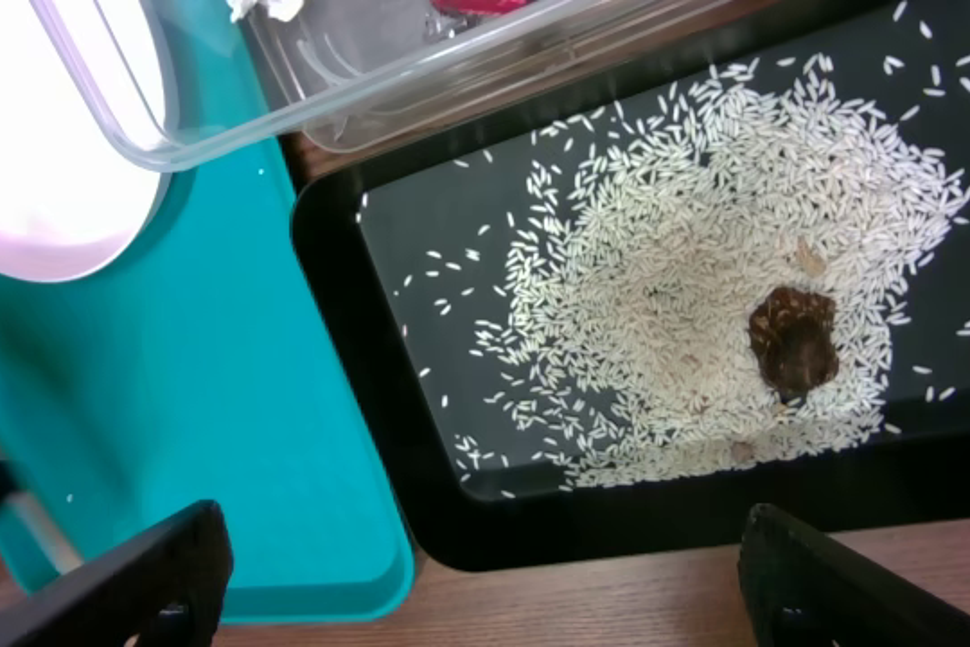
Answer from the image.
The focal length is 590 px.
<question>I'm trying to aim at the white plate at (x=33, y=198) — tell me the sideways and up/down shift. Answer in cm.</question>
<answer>23.7 cm to the left; 0.4 cm up</answer>
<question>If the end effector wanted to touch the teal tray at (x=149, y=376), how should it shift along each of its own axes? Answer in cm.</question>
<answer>18.9 cm to the left; 9.4 cm down; 21.2 cm forward</answer>
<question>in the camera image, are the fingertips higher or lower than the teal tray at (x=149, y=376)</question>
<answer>lower</answer>
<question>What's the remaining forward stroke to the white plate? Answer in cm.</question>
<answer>22.9 cm</answer>
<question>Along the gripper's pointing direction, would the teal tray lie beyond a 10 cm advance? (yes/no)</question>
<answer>yes</answer>
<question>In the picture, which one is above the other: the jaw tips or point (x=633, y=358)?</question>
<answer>point (x=633, y=358)</answer>
